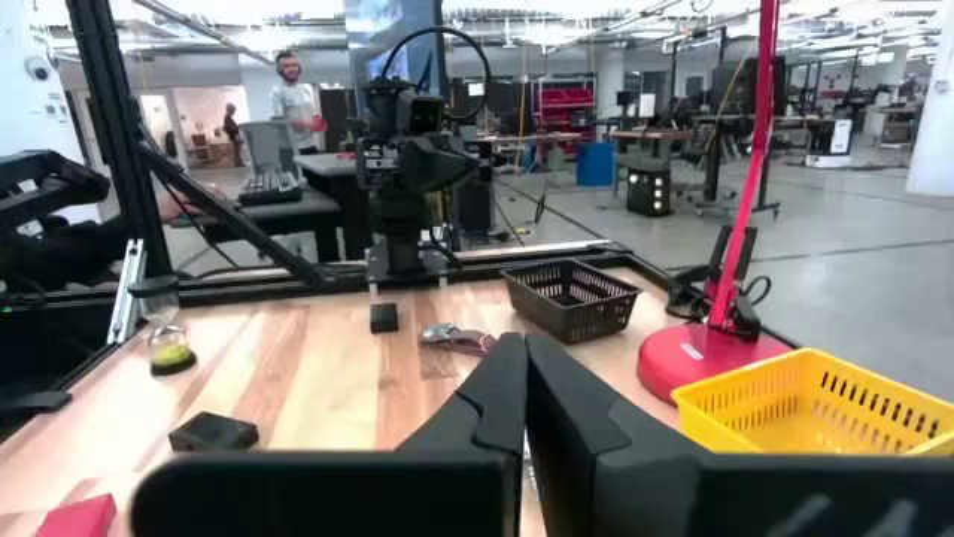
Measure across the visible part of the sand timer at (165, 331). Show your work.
True span ≈ 10.6 cm
Edge pixels: (151, 277), (177, 372)
Span in the image = √((177 − 151)² + (372 − 277)²) = 98 px
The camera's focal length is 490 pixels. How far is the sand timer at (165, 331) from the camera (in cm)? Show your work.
Depth = focal length × true span / span in the image = 490 × 10.6 / 98 = 53.0 cm
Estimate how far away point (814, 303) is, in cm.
281.6
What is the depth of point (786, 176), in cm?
557.0
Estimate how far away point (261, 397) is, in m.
0.47
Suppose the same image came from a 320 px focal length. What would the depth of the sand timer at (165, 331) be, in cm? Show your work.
Depth = focal length × true span / span in the image = 320 × 10.6 / 98 = 34.6 cm
